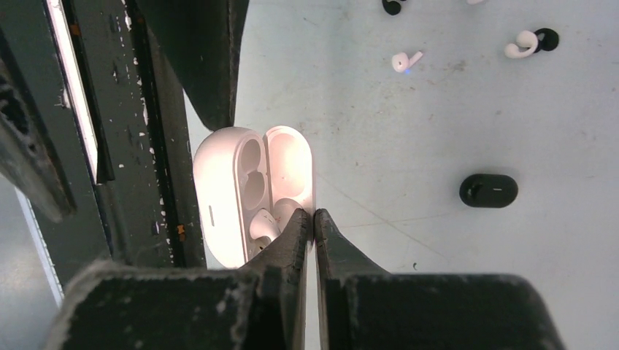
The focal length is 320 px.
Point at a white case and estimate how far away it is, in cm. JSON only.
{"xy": [219, 175], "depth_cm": 11.6}
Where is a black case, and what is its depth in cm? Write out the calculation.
Location: (488, 190)
Edges: (459, 191), (517, 191)
Span in pixels = 517 − 459 = 58 px
Real span ≈ 6.4 cm
Distance = focal length × real span ÷ span in pixels = 320 × 6.4 ÷ 58 = 35.3 cm
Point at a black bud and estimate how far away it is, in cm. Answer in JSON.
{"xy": [546, 39], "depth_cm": 30.6}
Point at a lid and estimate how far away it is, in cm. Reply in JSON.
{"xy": [290, 164], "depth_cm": 13.2}
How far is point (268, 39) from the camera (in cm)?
27.8
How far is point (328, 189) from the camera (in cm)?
34.0
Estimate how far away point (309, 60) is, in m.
0.29
